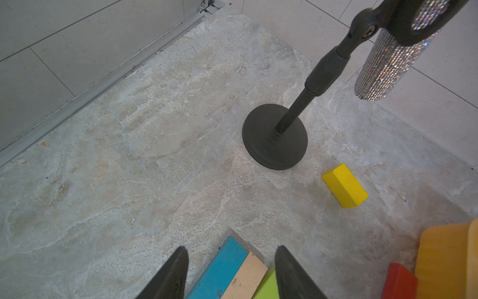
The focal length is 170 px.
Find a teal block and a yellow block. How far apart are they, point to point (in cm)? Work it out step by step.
Teal block: at (218, 275), depth ≈ 18.9 cm
Yellow block: at (349, 192), depth ≈ 24.2 cm
Offset across the image ≈ 20.1 cm
Depth offset = 24.2 - 18.9 = 5.3 cm
Total distance = sqrt(offset across the image^2 + depth offset^2) = sqrt(20.1^2 + 5.3^2) = 20.8 cm
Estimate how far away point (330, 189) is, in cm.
26.5
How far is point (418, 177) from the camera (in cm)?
30.7
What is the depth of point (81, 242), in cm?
18.9
